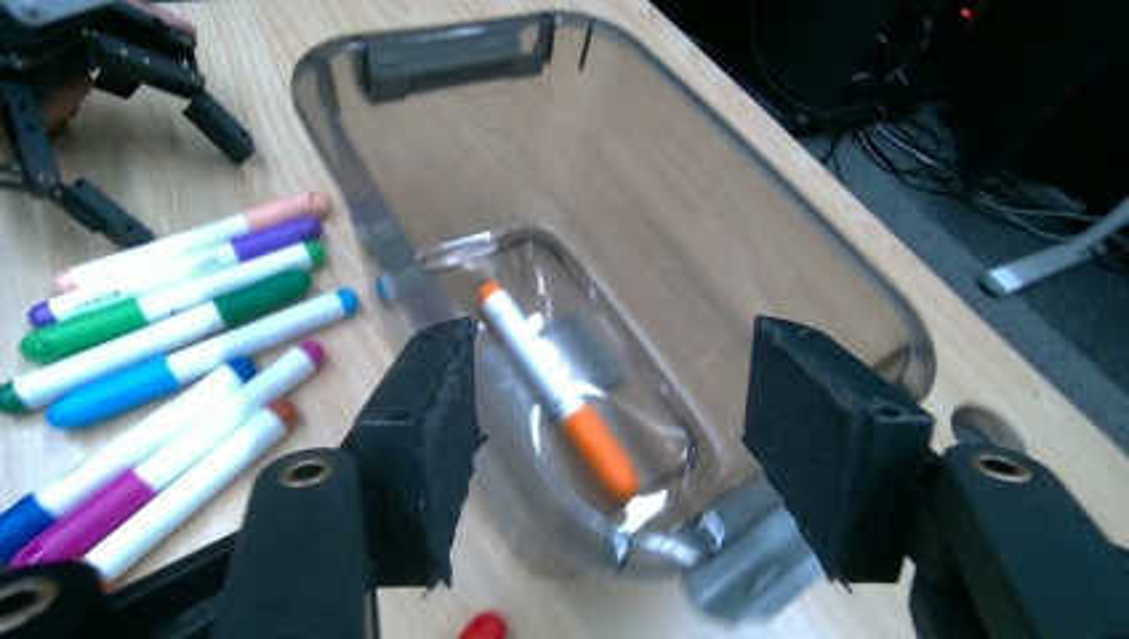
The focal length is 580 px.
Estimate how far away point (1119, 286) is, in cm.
161.1
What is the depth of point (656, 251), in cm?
32.6
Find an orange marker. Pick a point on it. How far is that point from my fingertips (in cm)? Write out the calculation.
Where the fingertips would meet: at (609, 353), depth ≈ 11.2 cm
Orange marker: at (600, 451), depth ≈ 27.5 cm
Forward = object depth − fingertip depth = 27.5 − 11.2 = 16.3 cm
Right of the fingertips ≈ 0.9 cm
Down from the fingertips ≈ 5.6 cm
Total distance = √(forward² + right² + down²) = √(16.3² + 0.9² + 5.6²) = 17.3 cm
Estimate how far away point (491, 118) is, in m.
0.30
